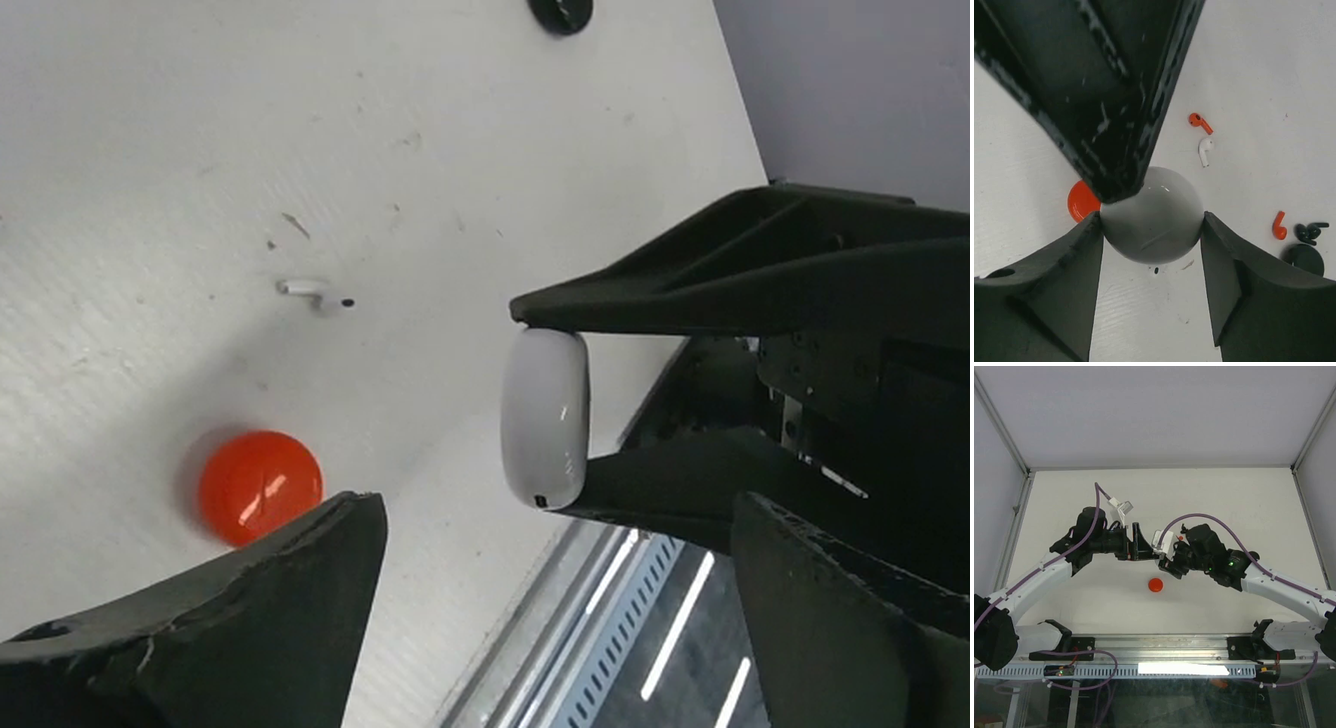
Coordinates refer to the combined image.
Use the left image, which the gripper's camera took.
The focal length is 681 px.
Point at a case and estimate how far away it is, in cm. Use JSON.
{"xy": [545, 415], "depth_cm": 16.0}
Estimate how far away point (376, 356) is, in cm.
32.8
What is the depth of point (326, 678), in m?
0.115
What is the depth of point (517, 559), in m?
0.401
